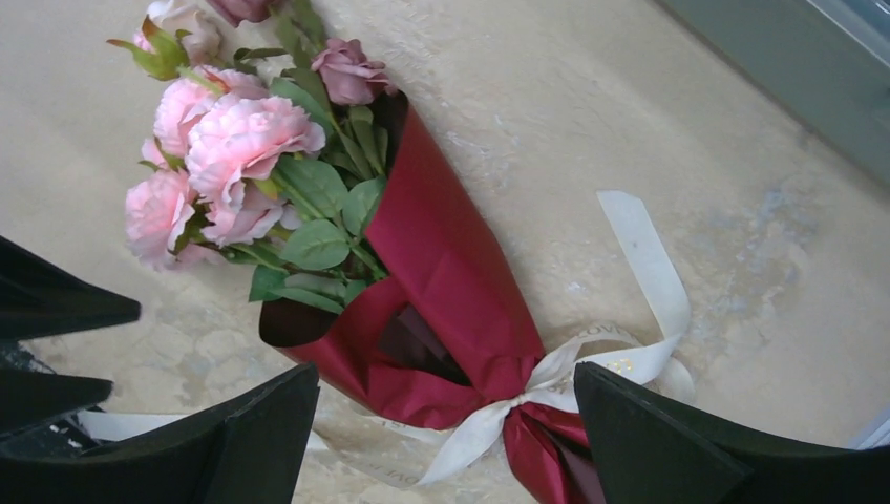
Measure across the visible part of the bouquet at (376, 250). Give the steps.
Real size ≈ 14.6 cm
Edge pixels: (281, 351), (452, 171)
Size in the image = sqrt((452 - 281)^2 + (351 - 171)^2) = 248 px
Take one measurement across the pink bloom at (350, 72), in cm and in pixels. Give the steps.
Real size ≈ 3.0 cm
Edge pixels: (326, 87), (370, 61)
Size in the image = sqrt((370 - 326)^2 + (87 - 61)^2) = 51 px
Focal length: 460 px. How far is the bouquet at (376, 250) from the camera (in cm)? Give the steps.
Depth = focal length * real size / size in the image = 460 * 14.6 / 248 = 27.1 cm
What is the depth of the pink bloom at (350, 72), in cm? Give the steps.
Depth = focal length * real size / size in the image = 460 * 3.0 / 51 = 27.1 cm
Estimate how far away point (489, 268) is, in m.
0.279
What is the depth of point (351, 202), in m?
0.278
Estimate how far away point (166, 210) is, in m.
0.275
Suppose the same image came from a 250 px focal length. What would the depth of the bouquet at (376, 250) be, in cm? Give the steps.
Depth = focal length * real size / size in the image = 250 * 14.6 / 248 = 14.7 cm
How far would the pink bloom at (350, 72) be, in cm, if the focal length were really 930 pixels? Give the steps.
Depth = focal length * real size / size in the image = 930 * 3.0 / 51 = 54.7 cm
